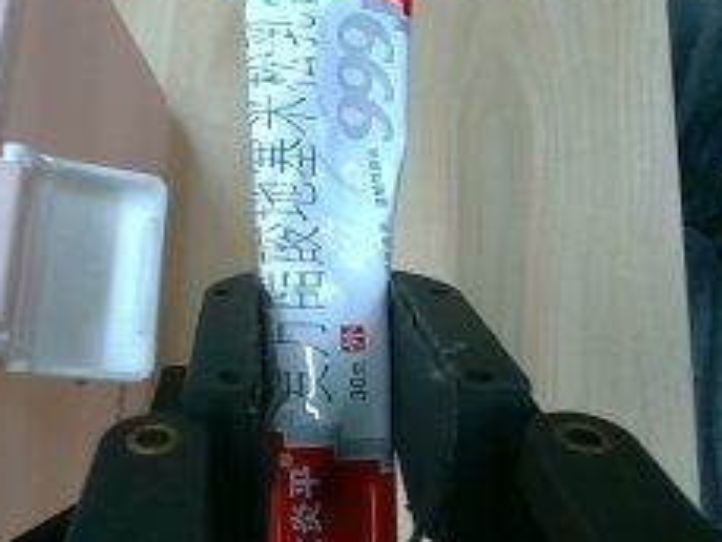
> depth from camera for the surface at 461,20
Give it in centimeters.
27.3
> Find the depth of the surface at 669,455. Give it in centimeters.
23.1
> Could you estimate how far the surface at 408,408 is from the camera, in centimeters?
9.1
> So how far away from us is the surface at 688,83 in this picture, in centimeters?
33.8
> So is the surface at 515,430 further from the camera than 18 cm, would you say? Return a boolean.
false
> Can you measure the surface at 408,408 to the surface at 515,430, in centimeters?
1.7
